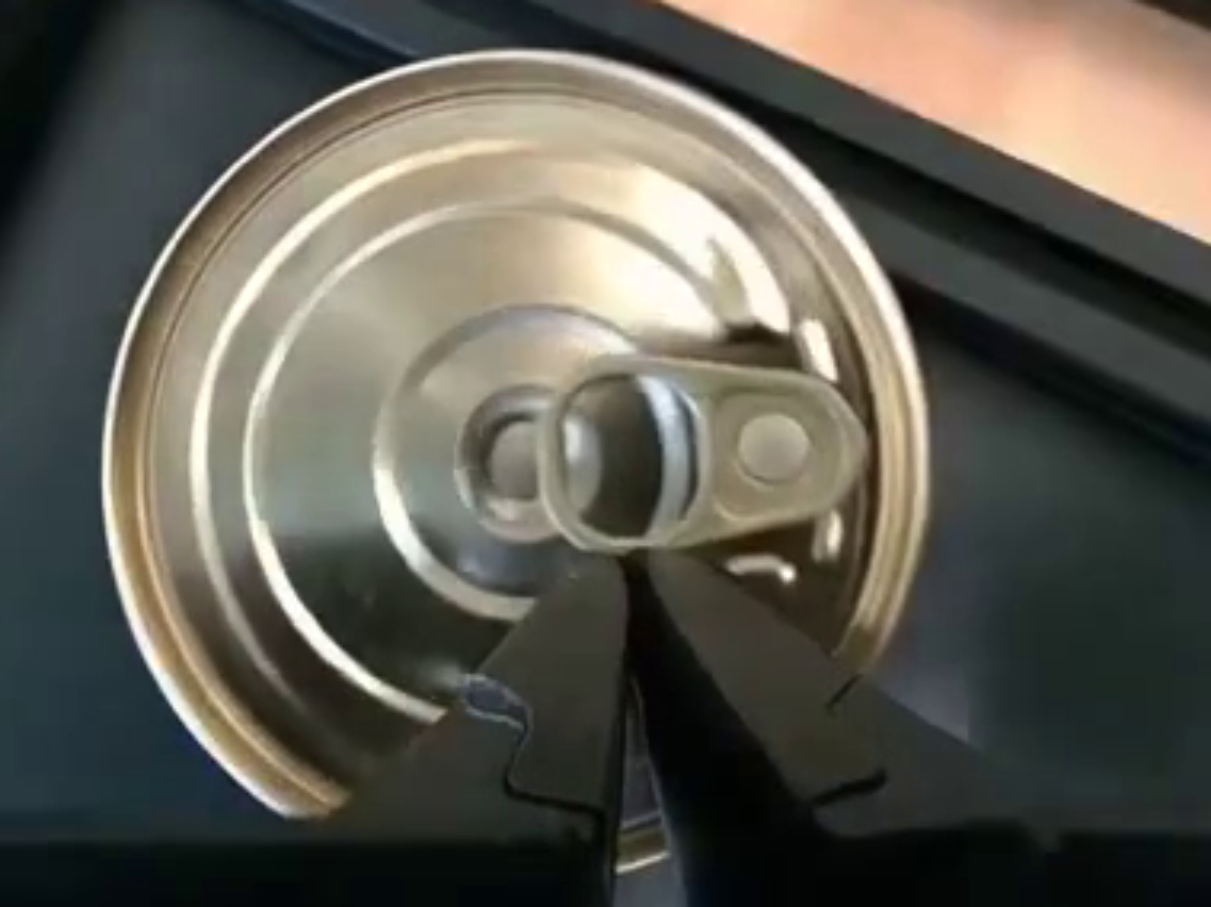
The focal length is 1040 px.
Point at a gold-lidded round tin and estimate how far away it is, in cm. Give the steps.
Position in the image: (519, 218)
Edge pixels: (108, 511), (890, 294)
Apparent size = √((890 − 108)² + (511 − 294)²) = 812 px
Real size ≈ 9.2 cm
Distance from the camera = focal length × real size ÷ apparent size = 1040 × 9.2 ÷ 812 = 11.8 cm
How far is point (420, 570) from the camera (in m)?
0.120
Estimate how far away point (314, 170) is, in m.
0.117
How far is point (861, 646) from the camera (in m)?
0.114
